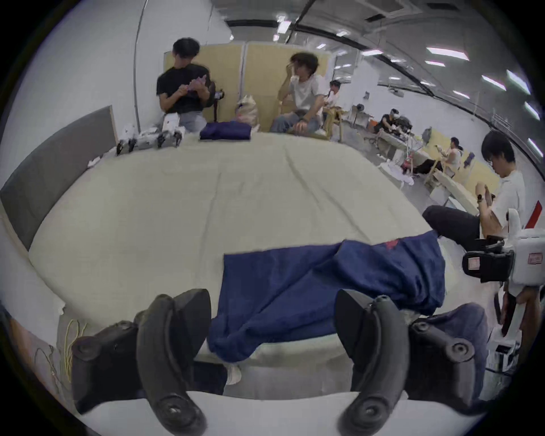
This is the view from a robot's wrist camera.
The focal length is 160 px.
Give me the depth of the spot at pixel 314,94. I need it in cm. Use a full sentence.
The camera sees the spot at pixel 314,94 at a depth of 117.2 centimetres.

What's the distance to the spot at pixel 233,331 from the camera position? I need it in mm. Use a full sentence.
In this image, the depth of the spot at pixel 233,331 is roughly 210 millimetres.

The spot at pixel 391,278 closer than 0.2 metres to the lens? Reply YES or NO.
NO

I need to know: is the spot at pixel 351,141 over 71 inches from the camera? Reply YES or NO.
YES

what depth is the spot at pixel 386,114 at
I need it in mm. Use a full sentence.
The spot at pixel 386,114 appears at a camera distance of 3160 millimetres.

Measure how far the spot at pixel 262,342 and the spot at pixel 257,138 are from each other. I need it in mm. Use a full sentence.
Going straight from the spot at pixel 262,342 to the spot at pixel 257,138 covers 991 millimetres.

